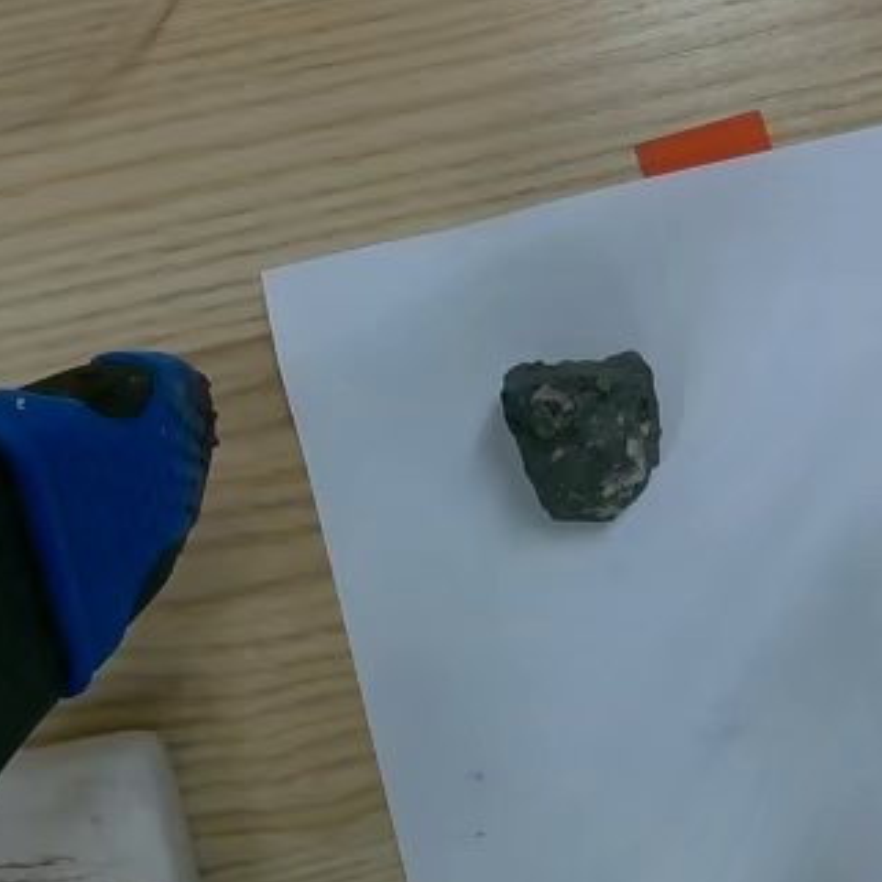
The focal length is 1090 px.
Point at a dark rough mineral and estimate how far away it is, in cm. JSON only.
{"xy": [583, 416], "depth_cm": 14.6}
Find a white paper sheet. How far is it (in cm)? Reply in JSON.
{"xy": [798, 745], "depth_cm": 16.9}
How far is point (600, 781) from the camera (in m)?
0.169
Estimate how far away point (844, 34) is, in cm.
16.3
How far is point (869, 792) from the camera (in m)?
0.169
